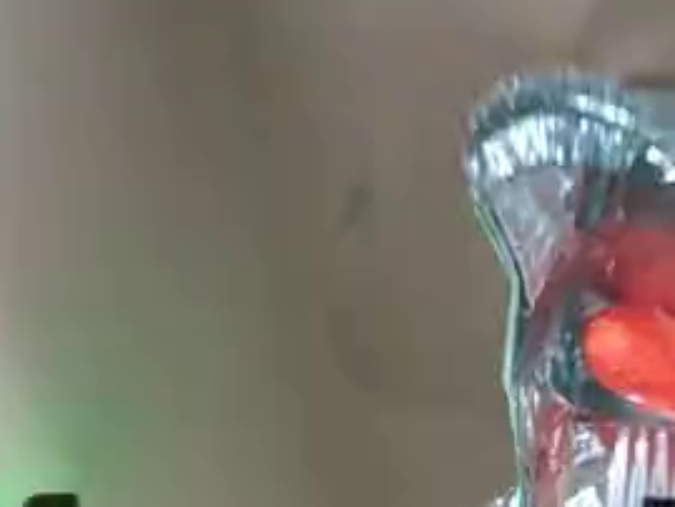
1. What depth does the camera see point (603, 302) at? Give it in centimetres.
Around 24.7 centimetres
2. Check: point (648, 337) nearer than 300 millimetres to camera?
Yep
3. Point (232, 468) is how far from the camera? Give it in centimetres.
Around 37.0 centimetres
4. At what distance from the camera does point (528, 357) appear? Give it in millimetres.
Around 236 millimetres
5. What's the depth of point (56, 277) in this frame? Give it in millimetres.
Around 336 millimetres
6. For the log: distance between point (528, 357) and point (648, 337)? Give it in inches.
Around 1.4 inches
